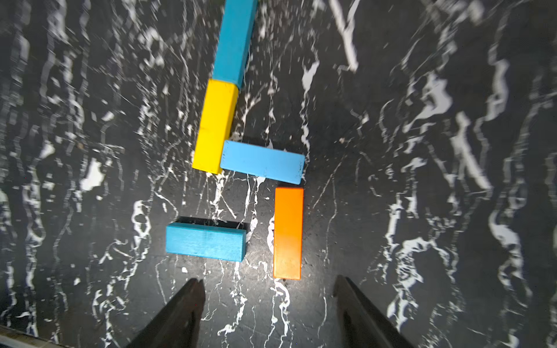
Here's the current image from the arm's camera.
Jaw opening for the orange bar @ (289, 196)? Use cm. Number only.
2.8
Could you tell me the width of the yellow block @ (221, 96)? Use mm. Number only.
33
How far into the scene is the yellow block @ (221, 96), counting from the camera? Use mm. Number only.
204
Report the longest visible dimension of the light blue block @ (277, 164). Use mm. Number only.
85
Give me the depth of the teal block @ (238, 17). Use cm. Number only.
19.6
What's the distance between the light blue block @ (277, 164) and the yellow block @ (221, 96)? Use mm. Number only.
89
